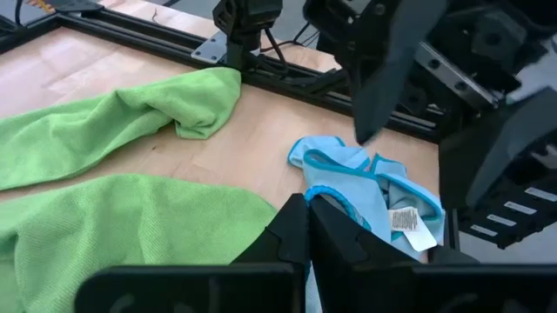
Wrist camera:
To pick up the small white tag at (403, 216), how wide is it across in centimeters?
2.8 cm

